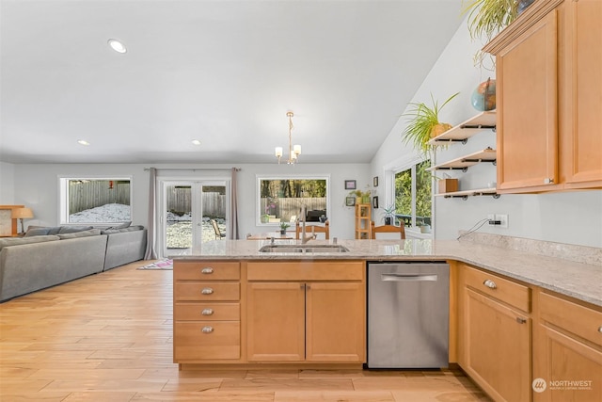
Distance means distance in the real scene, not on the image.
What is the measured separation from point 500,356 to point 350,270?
0.95 meters

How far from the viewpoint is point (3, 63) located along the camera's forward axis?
12.2ft

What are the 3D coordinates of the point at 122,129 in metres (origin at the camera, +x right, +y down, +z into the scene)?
(-3.08, -1.24, 5.24)

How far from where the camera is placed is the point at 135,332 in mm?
2859

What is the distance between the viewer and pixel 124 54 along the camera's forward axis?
11.8ft

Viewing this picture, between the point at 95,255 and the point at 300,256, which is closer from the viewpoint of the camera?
the point at 300,256

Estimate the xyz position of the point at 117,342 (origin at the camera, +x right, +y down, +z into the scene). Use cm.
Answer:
(-162, 124, 266)

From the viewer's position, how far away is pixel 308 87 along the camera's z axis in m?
4.11

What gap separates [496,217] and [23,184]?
358 inches

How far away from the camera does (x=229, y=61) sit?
3666 millimetres

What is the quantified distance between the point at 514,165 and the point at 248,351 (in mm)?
2114

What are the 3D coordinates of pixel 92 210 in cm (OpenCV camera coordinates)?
(-487, 22, 708)

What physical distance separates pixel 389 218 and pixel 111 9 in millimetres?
4331

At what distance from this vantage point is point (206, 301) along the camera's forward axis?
2.12 metres

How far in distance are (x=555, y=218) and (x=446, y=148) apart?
1384 mm

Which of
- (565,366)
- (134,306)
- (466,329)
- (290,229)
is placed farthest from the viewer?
(290,229)

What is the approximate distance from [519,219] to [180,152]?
5811 mm

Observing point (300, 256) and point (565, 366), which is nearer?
point (565, 366)

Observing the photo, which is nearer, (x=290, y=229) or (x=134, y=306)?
(x=134, y=306)

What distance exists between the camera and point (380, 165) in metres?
5.86

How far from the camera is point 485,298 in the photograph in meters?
1.78

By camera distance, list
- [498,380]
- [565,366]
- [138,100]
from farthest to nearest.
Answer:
[138,100]
[498,380]
[565,366]

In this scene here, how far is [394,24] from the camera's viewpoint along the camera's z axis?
310 centimetres
